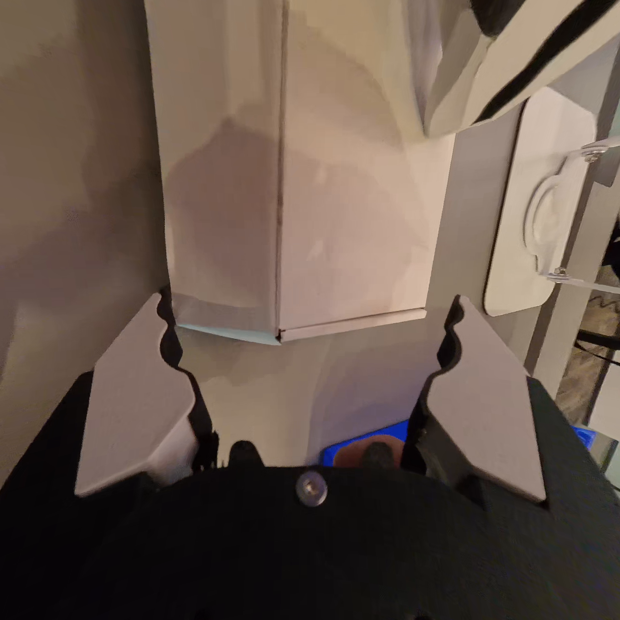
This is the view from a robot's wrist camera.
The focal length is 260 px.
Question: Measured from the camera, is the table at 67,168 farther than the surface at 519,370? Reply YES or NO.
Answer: YES

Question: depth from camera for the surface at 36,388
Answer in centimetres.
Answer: roughly 12.4 centimetres

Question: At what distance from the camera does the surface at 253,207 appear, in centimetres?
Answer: roughly 10.1 centimetres

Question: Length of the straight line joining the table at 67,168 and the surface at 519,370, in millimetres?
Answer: roughly 188 millimetres

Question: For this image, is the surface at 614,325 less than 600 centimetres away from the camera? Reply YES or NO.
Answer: YES

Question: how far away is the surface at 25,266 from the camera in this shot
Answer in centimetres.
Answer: roughly 11.2 centimetres

